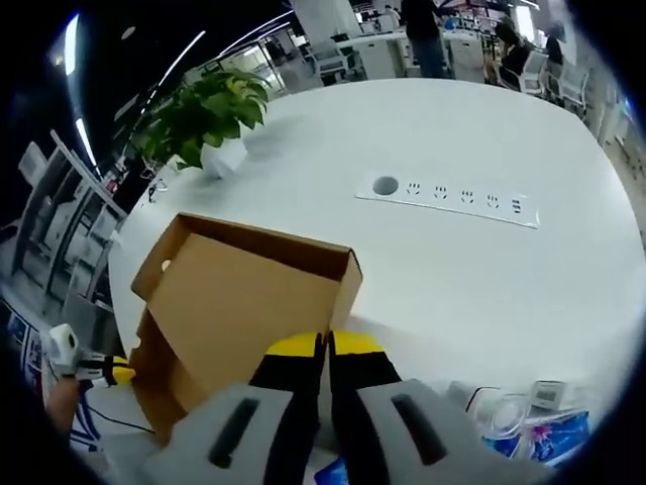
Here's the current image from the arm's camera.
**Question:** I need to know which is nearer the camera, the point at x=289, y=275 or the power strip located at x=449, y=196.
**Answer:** The point at x=289, y=275.

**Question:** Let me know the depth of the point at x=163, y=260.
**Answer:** 26.0cm.

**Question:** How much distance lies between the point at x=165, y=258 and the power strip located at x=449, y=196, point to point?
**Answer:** 43.8cm.

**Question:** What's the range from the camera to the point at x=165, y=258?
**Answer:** 26.3cm.

